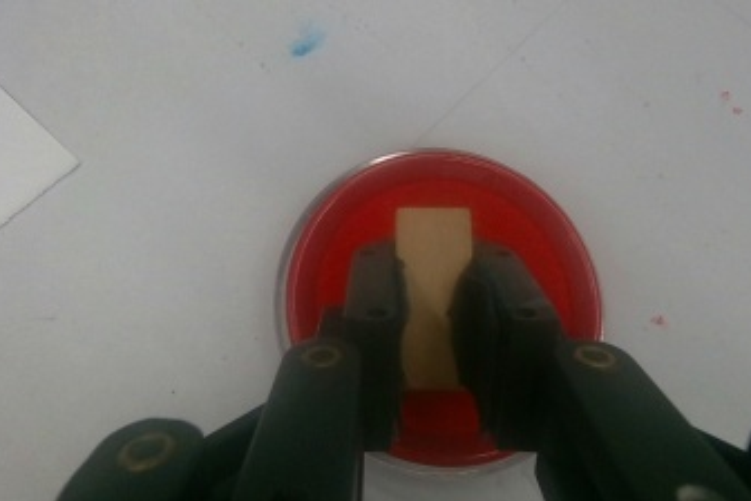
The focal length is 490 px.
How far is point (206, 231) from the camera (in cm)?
12.8
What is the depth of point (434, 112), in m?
0.144
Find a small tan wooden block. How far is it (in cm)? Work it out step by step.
Pixel: (432, 229)
Edge pixels: (433, 209), (433, 388)
Span in pixels = 388 − 209 = 179 px
Physical span ≈ 3.5 cm
Distance from the camera = focal length × physical span / span in pixels = 490 × 3.5 / 179 = 9.6 cm
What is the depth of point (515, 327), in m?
0.074
